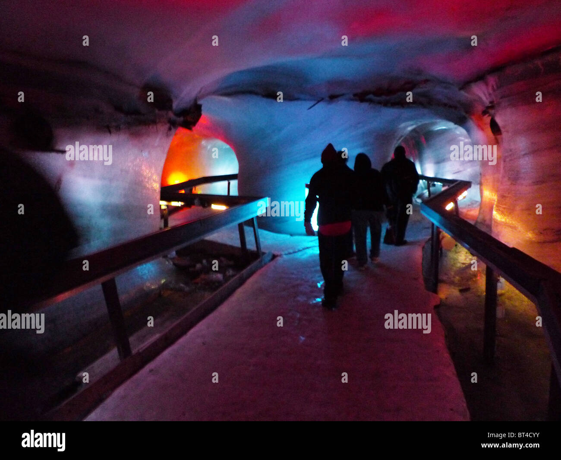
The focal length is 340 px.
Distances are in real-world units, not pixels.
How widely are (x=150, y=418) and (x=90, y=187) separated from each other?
125 inches

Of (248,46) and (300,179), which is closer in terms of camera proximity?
(248,46)

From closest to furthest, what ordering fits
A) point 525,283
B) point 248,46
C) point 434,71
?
point 525,283 < point 248,46 < point 434,71

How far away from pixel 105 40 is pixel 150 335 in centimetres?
321

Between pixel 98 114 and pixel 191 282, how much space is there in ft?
8.94

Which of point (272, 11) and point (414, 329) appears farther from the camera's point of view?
point (272, 11)

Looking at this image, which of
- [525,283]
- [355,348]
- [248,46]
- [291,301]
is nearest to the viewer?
[525,283]

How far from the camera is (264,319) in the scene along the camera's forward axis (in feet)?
10.9

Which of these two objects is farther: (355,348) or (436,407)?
(355,348)

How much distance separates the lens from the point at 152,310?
4.71 m

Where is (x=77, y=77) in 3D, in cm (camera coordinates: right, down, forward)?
(-218, -164, 364)

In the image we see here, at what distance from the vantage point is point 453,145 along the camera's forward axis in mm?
14789

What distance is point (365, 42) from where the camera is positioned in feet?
16.0

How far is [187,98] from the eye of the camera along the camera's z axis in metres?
5.54

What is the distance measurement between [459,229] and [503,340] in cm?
137

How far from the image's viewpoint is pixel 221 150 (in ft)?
53.1

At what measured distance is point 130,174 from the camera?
4.81 m

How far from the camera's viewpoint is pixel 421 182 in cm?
1725

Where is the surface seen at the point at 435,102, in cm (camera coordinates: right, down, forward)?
(354, -292, 777)

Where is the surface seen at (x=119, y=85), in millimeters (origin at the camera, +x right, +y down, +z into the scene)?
(-1977, -1768, 4160)

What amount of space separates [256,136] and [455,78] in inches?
179

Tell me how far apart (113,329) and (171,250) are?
0.91m

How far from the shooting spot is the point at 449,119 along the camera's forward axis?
859cm
